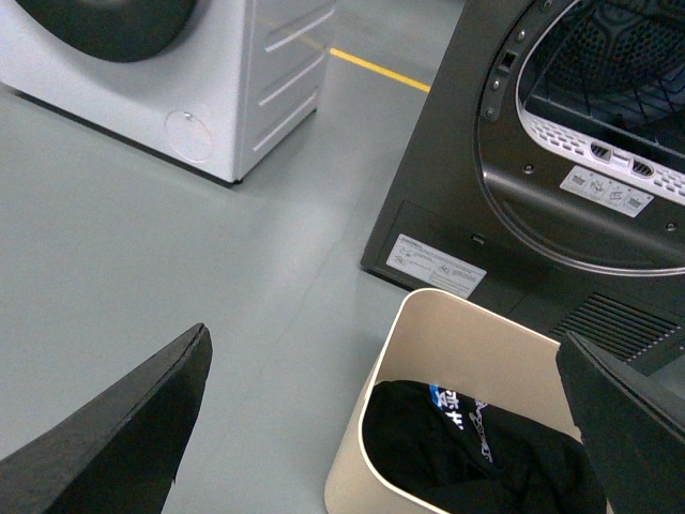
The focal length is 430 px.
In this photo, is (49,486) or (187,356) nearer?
(49,486)

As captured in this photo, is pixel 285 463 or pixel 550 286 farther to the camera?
pixel 550 286

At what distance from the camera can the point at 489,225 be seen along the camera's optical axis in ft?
2.313

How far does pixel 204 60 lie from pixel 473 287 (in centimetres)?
65.8

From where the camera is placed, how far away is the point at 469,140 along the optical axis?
634 mm

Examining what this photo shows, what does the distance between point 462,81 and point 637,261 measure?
1.288ft

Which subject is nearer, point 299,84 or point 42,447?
point 42,447

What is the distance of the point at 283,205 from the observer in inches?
38.39

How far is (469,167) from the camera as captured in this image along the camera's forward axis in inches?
25.91

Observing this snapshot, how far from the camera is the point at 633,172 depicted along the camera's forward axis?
613 millimetres

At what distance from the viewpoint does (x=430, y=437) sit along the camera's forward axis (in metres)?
0.599

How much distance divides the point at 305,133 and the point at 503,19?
768 millimetres

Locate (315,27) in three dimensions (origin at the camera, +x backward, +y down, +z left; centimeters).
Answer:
(-101.6, -56.5, 6.4)

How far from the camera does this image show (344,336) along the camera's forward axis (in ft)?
2.479

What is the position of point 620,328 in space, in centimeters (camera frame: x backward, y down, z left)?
(-74.1, 11.4, -48.7)

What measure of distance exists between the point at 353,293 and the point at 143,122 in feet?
1.961

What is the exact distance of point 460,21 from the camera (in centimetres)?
53.9

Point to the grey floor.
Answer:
[161, 245]

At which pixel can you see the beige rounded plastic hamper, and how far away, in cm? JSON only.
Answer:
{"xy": [450, 342], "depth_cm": 60.3}
